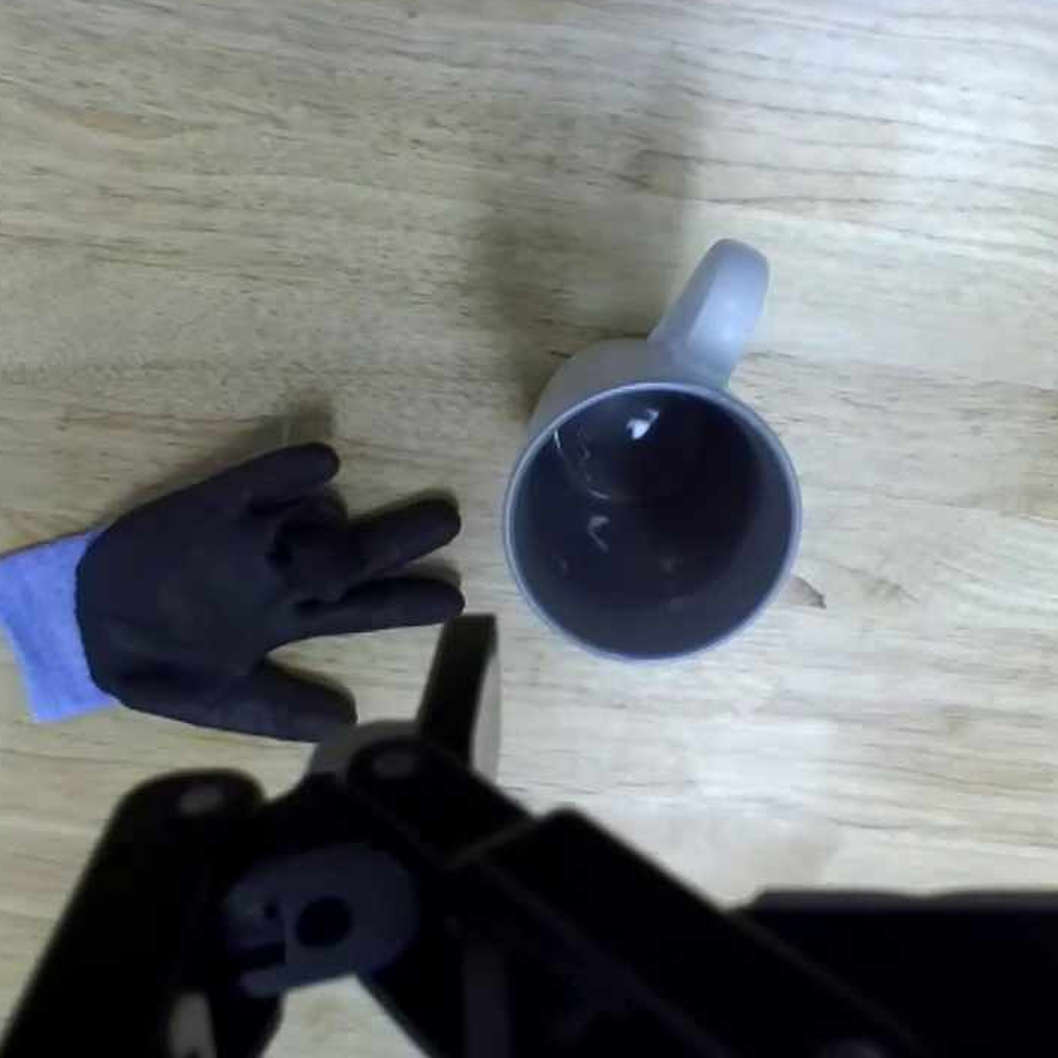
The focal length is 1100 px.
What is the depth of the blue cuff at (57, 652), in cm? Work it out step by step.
True size: about 7.2 cm
Endpoints: (29, 548), (74, 714)
Size in the image = sqrt((74 - 29)^2 + (714 - 548)^2) = 172 px
Depth = focal length * true size / size in the image = 1100 * 7.2 / 172 = 46.0 cm
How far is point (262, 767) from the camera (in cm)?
47.4
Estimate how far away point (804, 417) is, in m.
0.431
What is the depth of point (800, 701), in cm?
47.1
